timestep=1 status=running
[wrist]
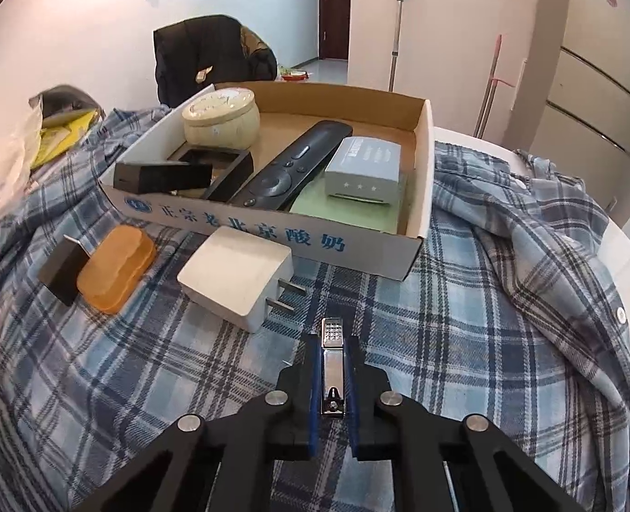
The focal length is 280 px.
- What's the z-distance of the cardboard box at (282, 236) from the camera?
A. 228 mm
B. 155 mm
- B
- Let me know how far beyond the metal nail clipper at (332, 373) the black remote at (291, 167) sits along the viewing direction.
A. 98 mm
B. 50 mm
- A
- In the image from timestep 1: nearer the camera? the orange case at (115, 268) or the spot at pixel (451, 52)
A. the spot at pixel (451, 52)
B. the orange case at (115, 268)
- B
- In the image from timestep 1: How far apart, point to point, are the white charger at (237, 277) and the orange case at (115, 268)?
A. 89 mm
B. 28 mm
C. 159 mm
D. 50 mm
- A
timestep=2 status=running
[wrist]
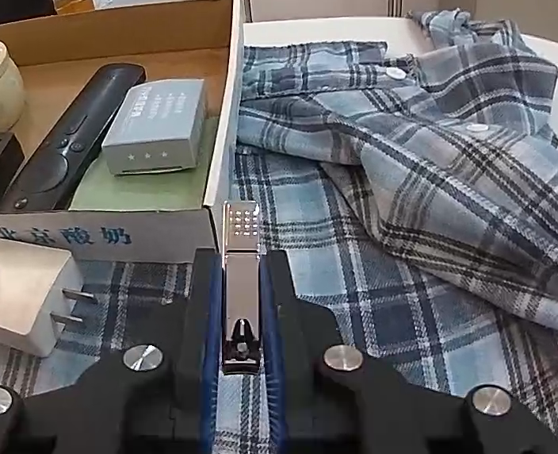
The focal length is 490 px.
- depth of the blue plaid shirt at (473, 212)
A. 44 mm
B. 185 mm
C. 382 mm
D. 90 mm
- B
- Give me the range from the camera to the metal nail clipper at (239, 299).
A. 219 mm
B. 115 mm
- B
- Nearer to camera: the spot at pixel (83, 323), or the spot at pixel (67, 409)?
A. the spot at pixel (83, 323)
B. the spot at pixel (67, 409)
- B
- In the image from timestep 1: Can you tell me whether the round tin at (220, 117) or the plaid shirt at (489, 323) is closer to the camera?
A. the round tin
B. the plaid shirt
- B
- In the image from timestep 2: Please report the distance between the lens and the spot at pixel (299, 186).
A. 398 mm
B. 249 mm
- B
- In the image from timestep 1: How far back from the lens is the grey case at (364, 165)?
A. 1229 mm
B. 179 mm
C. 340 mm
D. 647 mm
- B
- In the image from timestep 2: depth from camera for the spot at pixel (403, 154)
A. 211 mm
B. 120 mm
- A
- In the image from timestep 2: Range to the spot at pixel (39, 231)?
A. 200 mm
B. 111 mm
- A
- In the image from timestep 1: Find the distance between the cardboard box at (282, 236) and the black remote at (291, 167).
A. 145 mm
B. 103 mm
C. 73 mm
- C
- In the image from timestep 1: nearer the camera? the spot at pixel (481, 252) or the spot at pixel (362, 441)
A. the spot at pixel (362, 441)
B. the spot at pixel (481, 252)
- A
